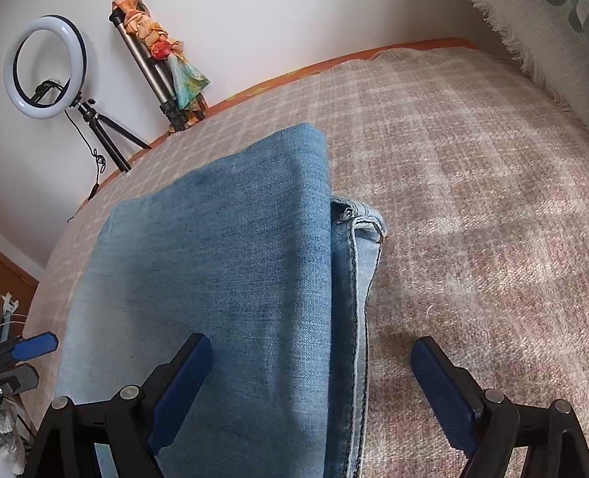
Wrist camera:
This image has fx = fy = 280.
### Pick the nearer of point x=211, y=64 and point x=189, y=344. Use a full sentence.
Depth-wise, of point x=211, y=64 and point x=189, y=344, the nearer is point x=189, y=344.

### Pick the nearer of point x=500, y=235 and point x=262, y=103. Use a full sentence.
Depth-wise, of point x=500, y=235 and point x=262, y=103, the nearer is point x=500, y=235.

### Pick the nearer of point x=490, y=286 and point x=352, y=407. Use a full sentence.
Depth-wise, of point x=490, y=286 and point x=352, y=407, the nearer is point x=352, y=407.

